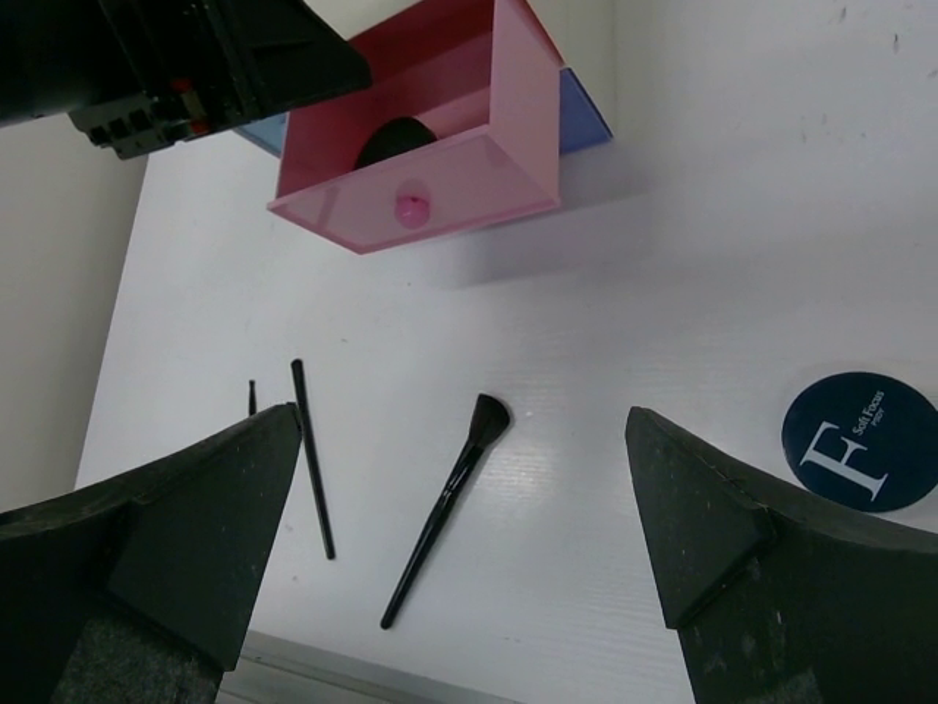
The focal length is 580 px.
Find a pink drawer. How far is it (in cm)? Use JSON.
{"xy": [471, 66], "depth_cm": 34.6}
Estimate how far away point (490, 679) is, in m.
0.35
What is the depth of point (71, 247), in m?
0.75
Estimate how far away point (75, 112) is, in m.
0.23
